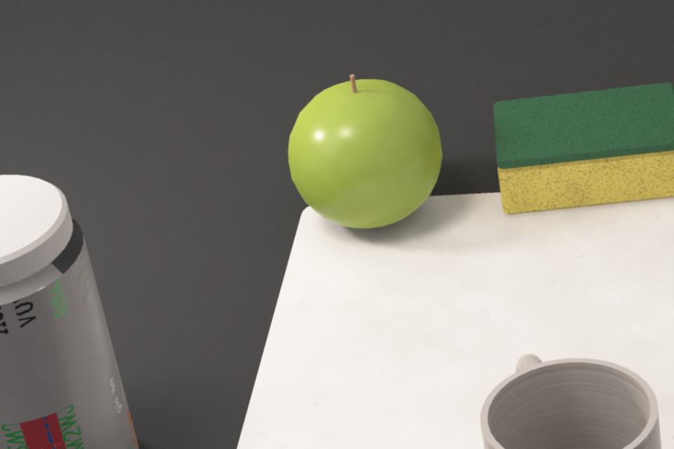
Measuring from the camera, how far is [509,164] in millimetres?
1088

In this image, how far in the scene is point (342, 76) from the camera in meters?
1.273

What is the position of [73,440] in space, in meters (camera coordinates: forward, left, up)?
(0.920, 0.120, -0.098)

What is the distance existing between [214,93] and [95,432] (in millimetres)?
396

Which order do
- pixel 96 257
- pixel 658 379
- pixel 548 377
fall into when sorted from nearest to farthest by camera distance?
pixel 548 377 → pixel 658 379 → pixel 96 257

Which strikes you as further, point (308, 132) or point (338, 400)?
point (308, 132)

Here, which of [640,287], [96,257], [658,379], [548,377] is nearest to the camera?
[548,377]

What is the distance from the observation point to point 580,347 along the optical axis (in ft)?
3.271

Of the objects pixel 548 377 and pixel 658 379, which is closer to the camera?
pixel 548 377

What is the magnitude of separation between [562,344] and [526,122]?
163 mm

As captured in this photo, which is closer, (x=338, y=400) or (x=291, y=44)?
(x=338, y=400)

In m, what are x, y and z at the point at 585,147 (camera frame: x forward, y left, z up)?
(1.085, -0.133, 0.041)

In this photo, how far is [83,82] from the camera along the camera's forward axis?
1.319 meters

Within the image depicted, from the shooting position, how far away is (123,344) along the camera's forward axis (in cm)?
106.2

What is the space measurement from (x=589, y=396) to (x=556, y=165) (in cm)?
24.7

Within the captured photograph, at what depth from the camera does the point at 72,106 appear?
4.241ft

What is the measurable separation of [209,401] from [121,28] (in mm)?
439

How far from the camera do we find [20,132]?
127.4 centimetres

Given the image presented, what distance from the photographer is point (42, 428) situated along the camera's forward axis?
0.910 metres

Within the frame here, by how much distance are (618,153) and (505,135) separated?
6.4cm

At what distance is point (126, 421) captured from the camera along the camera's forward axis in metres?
0.952

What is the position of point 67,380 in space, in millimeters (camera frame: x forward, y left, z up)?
(905, 120, -70)

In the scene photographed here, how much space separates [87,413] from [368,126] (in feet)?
0.793
